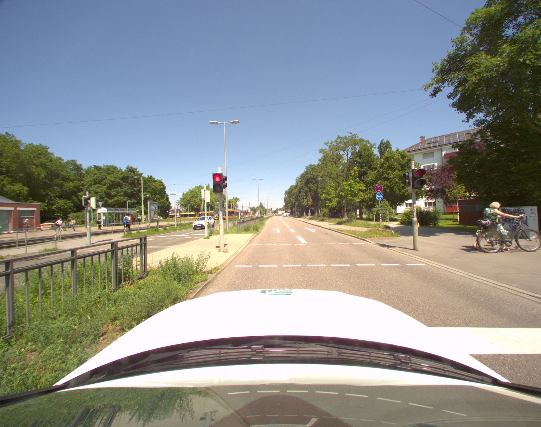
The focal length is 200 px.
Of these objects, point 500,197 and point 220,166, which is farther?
point 500,197

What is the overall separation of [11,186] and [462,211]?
7541 centimetres

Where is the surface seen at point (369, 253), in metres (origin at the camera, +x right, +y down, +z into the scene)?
(3.45, 1.49, 7.35)

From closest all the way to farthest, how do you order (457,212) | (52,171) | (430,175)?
1. (457,212)
2. (430,175)
3. (52,171)

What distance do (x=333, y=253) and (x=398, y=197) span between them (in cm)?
2556

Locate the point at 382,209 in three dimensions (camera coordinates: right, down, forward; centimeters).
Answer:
(1395, -43, 2605)

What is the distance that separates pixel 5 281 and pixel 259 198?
122 feet

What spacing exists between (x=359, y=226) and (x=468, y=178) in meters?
7.87

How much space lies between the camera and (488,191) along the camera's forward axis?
11.5 meters

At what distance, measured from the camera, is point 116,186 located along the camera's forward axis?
52.2m

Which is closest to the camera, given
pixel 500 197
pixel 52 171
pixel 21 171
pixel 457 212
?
pixel 500 197

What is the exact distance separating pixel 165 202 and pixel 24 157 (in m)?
30.9

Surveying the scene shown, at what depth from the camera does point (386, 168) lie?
2900 centimetres

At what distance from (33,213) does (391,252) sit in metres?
36.6

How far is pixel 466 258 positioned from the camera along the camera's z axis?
19.9 ft

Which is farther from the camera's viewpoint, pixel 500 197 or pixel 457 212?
pixel 457 212

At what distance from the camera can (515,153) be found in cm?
1021

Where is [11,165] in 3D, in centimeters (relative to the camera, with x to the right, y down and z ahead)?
(-5519, -978, 4250)

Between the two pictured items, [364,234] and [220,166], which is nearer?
[220,166]

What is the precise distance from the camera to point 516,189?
10.3 meters

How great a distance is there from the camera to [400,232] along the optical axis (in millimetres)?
12420

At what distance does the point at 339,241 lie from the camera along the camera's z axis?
10.6 metres

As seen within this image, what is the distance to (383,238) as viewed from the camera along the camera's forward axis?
34.4ft
